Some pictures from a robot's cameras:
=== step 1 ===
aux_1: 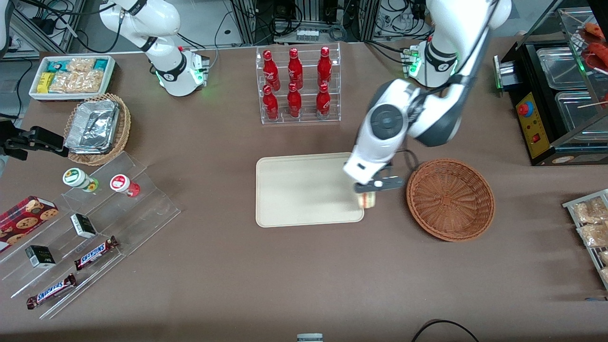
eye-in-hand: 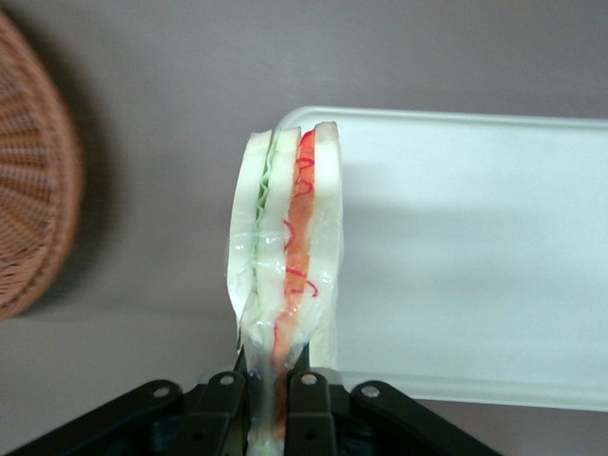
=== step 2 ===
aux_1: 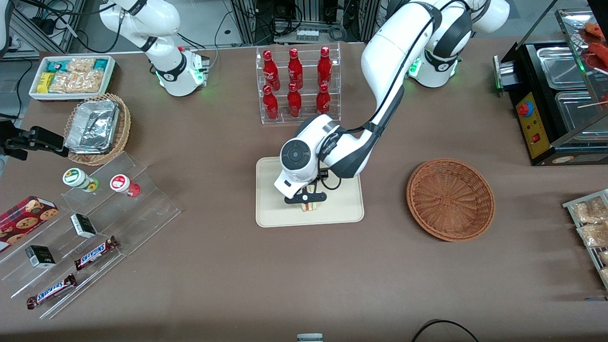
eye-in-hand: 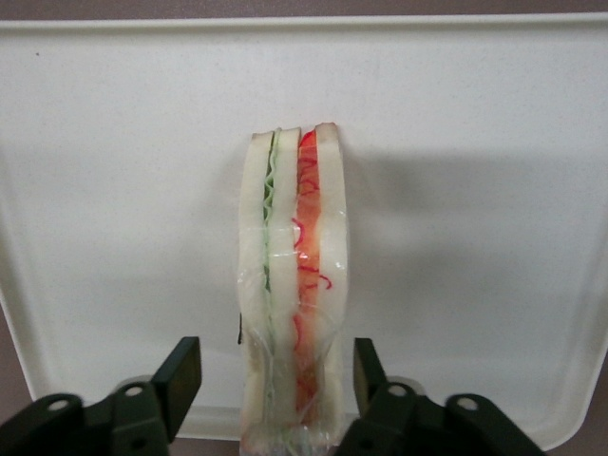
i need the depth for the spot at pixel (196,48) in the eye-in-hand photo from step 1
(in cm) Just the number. 29.7
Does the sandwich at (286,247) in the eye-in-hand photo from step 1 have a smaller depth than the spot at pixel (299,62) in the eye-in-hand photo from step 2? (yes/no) yes
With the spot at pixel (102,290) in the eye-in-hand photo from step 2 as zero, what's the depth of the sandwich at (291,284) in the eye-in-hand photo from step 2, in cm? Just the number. -8.9
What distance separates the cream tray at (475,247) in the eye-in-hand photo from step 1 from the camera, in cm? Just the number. 32.7
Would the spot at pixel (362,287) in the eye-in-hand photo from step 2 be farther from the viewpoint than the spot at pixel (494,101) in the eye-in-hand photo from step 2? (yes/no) yes
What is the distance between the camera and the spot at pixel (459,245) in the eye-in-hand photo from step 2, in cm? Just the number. 21.5
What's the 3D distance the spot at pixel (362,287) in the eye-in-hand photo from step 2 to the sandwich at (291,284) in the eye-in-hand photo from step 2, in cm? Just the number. 8.7
